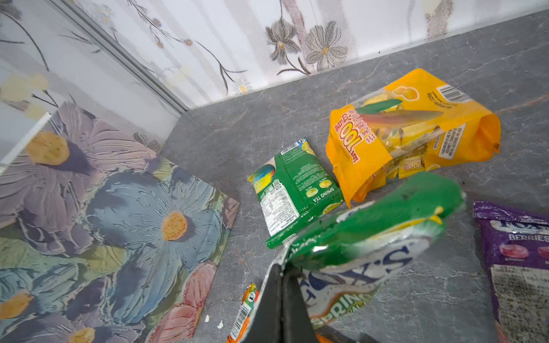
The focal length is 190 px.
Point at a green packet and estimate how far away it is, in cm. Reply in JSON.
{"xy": [298, 191], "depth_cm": 30.0}
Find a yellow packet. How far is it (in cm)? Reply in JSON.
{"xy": [431, 129], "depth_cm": 19.4}
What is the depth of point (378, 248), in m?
0.076
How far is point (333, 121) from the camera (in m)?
0.298
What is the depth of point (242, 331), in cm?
23.6
